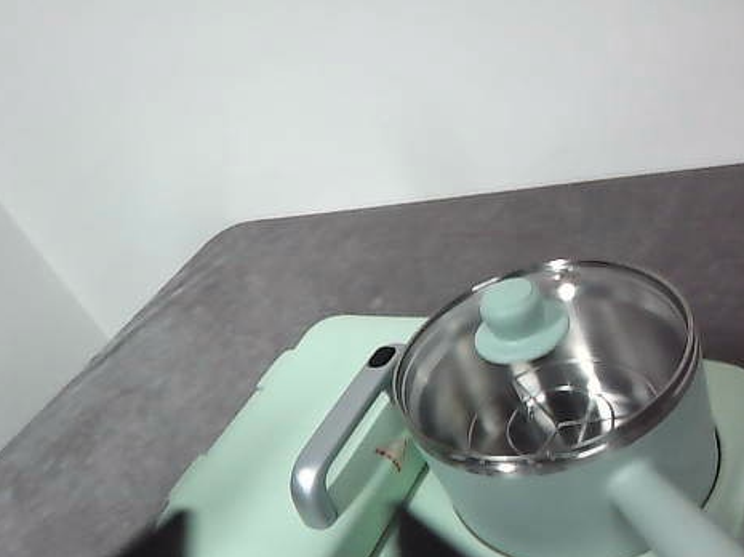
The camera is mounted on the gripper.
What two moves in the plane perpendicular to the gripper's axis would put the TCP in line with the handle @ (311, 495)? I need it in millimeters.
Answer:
Right: 15 mm and down: 163 mm
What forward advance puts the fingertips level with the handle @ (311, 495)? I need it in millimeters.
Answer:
271 mm
